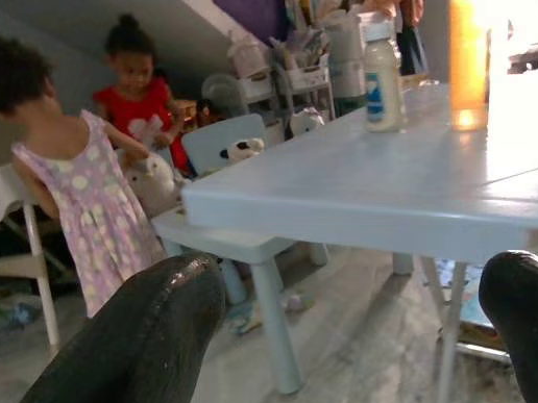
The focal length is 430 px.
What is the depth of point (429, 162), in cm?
45.8
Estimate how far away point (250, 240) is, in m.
1.047
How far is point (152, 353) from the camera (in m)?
0.067
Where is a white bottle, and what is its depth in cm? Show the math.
Pixel: (385, 117)
Edge pixels: (381, 21), (386, 130)
Size in the image = √((386 - 381)² + (130 - 21)²) = 109 px
Real size ≈ 14.0 cm
Depth = focal length · real size / size in the image = 430 · 14.0 / 109 = 55.2 cm
